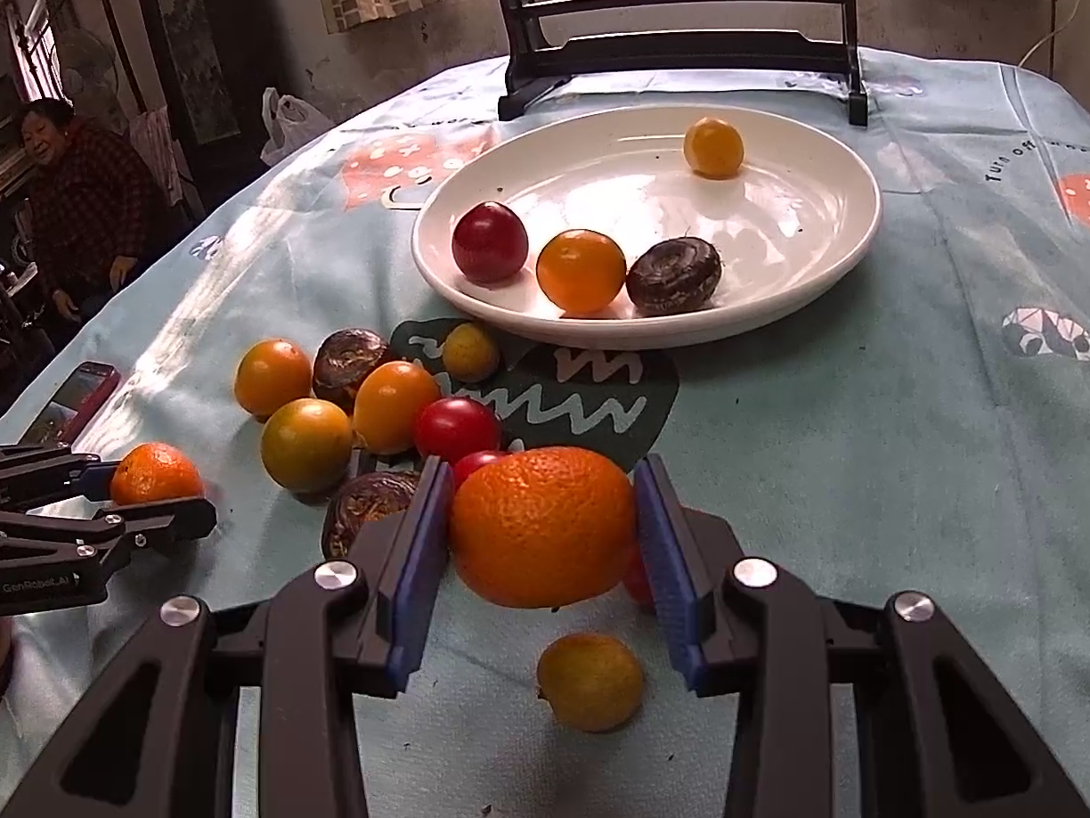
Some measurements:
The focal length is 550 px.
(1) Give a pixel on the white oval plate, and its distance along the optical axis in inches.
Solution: (x=823, y=179), 11.4 inches
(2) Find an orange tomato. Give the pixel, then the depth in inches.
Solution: (x=580, y=270), 9.1 inches
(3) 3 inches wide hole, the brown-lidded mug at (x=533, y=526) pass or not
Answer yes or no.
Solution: The camera can't see the brown-lidded mug from here.
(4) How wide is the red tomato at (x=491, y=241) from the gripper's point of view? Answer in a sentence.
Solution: The real width of the red tomato at (x=491, y=241) is roughly 1.6 inches.
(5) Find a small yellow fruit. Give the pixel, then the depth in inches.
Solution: (x=713, y=148), 12.6 inches
